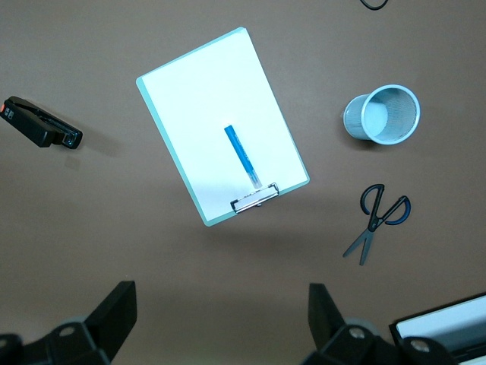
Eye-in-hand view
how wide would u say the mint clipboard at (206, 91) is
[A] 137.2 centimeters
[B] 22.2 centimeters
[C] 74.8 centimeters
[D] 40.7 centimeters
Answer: [B]
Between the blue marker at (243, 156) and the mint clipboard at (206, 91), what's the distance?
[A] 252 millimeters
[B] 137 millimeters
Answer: [B]
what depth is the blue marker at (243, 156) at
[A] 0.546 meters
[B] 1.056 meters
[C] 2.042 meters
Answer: [A]
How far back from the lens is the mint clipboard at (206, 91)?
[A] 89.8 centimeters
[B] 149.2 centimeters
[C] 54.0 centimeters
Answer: [C]
